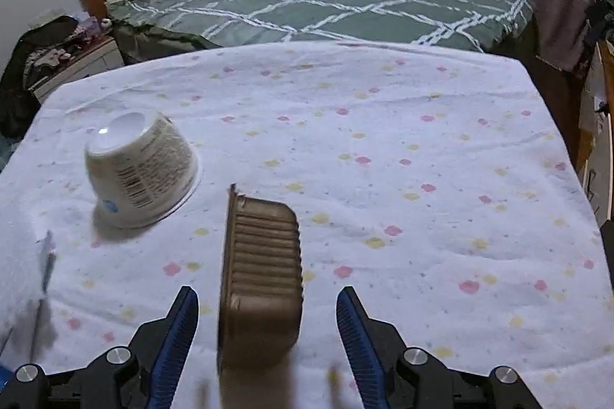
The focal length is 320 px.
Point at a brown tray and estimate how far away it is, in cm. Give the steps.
Pixel: (260, 269)
Opposite edges: (221, 278), (302, 284)
Size in the image = sqrt((302 - 221)^2 + (284 - 278)^2) = 81 px
Physical size: about 2.8 cm
Depth = focal length * physical size / size in the image = 320 * 2.8 / 81 = 11.1 cm
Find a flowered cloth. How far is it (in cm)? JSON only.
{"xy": [426, 135], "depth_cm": 22.0}
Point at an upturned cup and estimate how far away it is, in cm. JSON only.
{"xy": [141, 170], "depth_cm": 19.7}
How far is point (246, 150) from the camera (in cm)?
24.1
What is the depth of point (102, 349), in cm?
15.9
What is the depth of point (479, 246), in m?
0.157
